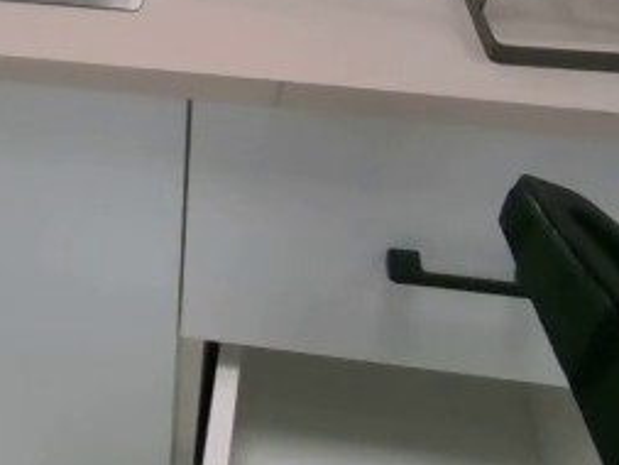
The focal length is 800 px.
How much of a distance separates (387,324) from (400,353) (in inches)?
1.22

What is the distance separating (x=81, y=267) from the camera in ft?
1.783

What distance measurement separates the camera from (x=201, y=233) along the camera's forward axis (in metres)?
0.524

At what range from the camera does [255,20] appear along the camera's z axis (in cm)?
49.4

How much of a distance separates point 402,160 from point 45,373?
0.331 metres

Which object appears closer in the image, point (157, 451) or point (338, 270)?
point (338, 270)

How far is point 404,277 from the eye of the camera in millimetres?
523

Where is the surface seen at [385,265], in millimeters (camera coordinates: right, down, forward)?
(46, 22, 539)

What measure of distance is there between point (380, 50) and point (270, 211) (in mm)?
116

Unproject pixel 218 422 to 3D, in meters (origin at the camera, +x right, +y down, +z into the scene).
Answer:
(-0.067, 0.140, 0.583)

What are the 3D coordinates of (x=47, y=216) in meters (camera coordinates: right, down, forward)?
(-0.175, -0.011, 0.516)

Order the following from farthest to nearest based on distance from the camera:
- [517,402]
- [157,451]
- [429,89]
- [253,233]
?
[517,402]
[157,451]
[253,233]
[429,89]

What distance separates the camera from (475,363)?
59.5cm

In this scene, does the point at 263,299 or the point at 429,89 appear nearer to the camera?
the point at 429,89

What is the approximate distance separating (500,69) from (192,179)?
187 mm

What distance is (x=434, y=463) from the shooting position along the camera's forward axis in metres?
0.741

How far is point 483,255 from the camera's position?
535mm

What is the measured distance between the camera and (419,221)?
0.518 metres

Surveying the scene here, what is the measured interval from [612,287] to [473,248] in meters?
0.420

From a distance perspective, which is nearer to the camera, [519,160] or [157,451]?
[519,160]

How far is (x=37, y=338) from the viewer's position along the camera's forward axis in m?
0.589

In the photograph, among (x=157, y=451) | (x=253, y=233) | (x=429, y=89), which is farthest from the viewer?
(x=157, y=451)

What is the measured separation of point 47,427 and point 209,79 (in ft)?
1.230
